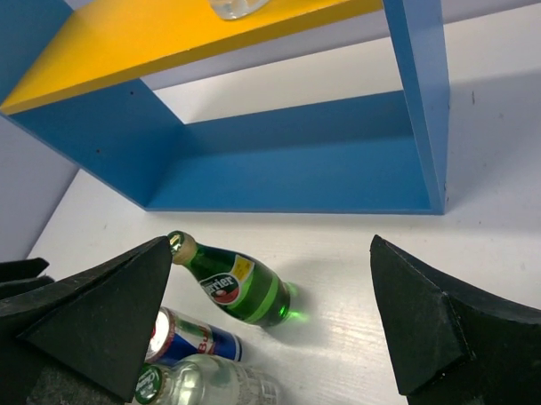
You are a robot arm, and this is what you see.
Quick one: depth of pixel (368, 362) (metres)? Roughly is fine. 0.35 m
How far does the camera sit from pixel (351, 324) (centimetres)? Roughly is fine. 38 cm
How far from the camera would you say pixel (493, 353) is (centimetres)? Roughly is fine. 6 cm
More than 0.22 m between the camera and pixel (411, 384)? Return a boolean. false
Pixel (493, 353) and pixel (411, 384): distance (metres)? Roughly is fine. 0.05 m
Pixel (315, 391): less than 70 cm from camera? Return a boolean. true
